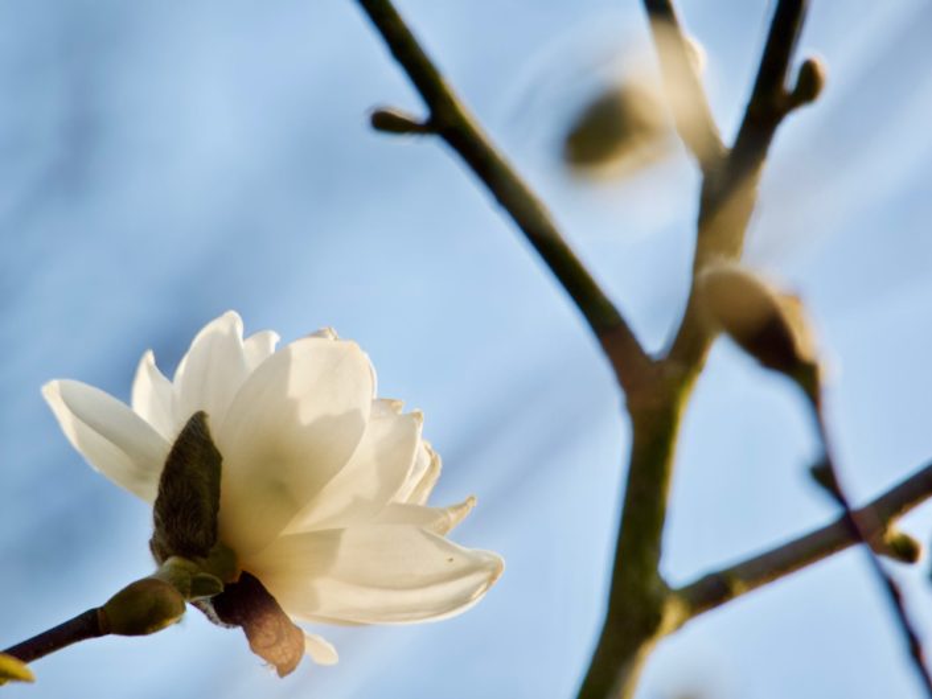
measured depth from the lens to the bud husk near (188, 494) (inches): 15
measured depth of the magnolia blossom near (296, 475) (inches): 15
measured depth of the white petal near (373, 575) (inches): 15
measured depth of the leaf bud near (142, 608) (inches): 13
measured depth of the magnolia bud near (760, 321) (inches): 12
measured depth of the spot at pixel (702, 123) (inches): 14
